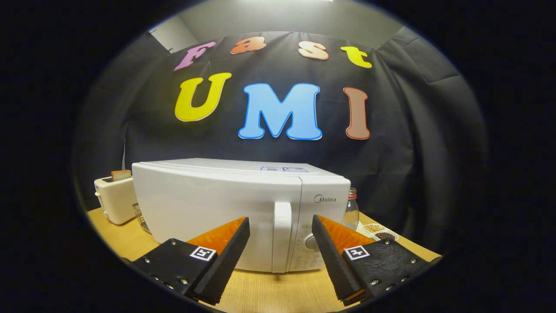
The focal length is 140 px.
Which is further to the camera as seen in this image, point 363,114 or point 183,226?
point 363,114

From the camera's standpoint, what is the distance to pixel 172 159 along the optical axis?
54.3cm

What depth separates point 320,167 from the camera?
0.569 metres

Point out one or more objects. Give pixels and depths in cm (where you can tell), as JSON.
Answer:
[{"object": "white tray", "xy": [376, 231], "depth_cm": 33.0}, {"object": "wooden table", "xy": [269, 295]}, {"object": "clear glass bottle", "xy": [351, 211]}, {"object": "pale toaster", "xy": [115, 200]}, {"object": "round knob", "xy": [311, 241], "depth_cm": 18.2}]

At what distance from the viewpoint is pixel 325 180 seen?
175 mm

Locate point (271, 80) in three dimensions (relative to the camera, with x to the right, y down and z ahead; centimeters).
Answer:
(-4.7, -42.7, 54.9)

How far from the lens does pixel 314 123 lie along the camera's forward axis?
55.3cm

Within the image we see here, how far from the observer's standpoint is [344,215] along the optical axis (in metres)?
0.182

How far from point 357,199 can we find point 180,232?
0.669 metres

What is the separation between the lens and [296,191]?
174 mm

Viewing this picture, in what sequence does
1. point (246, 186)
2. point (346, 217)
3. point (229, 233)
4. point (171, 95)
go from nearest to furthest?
point (229, 233) → point (246, 186) → point (346, 217) → point (171, 95)

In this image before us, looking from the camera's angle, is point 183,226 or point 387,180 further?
point 387,180

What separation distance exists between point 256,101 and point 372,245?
627 mm

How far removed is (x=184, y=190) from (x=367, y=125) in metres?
0.716

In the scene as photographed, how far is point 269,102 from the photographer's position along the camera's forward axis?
0.548m

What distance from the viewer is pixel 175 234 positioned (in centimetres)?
17.3

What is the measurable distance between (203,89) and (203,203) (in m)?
0.672

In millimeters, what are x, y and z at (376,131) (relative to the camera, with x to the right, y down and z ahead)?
(459, -171, 565)
